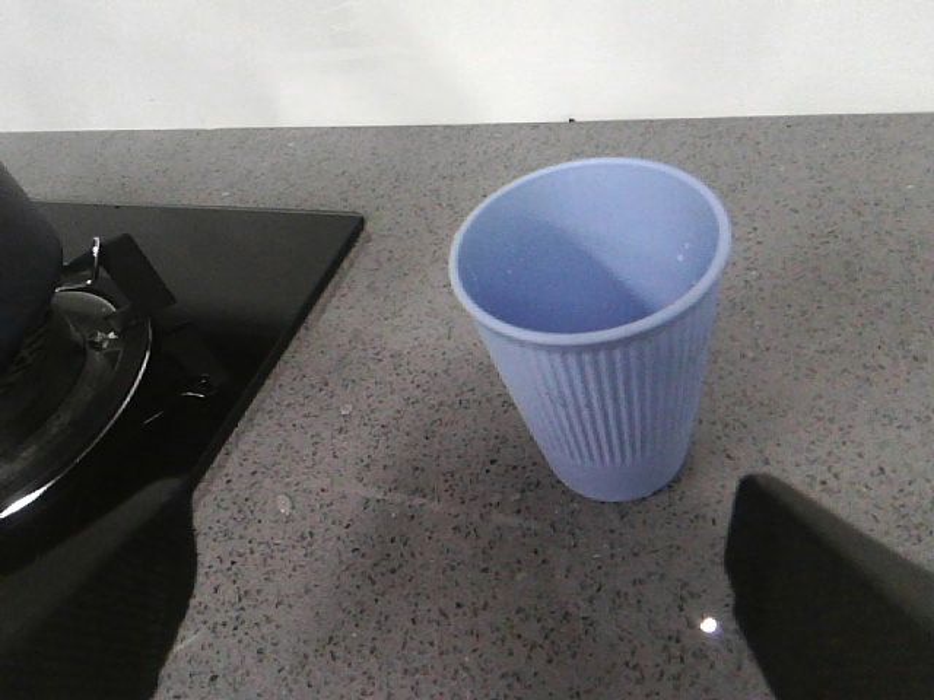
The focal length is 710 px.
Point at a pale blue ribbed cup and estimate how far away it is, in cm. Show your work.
Pixel: (588, 266)
Edge pixels: (548, 459), (609, 158)
Apparent size = √((609 − 548)² + (459 − 158)²) = 307 px
Physical size ≈ 10.7 cm
Depth = focal length × physical size ÷ apparent size = 710 × 10.7 ÷ 307 = 24.7 cm
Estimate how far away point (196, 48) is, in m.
0.506
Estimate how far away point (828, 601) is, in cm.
8.3
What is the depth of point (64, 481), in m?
0.331
